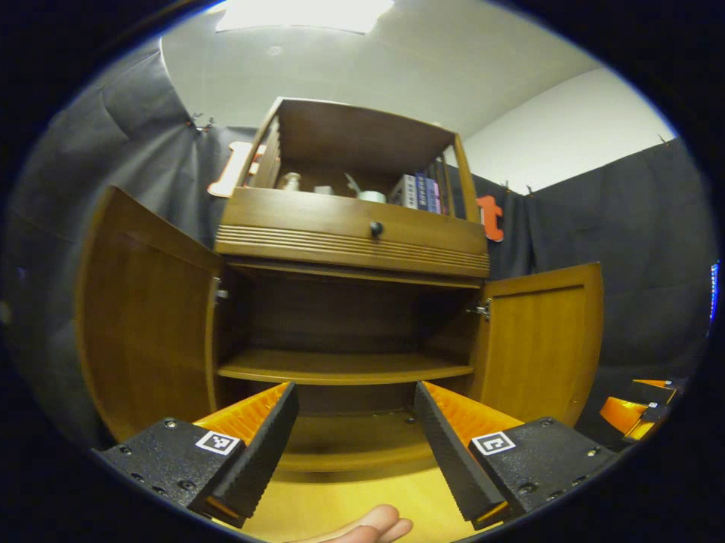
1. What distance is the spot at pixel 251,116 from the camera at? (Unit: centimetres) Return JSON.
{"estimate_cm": 103.6}
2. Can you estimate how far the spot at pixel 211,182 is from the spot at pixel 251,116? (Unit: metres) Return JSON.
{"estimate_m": 0.769}
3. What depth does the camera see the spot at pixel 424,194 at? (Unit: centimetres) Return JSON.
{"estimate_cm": 71.4}
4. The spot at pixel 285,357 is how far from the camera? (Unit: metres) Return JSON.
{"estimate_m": 0.536}
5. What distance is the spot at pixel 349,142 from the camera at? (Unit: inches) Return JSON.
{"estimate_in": 26.9}
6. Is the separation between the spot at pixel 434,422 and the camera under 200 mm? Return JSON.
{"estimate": true}
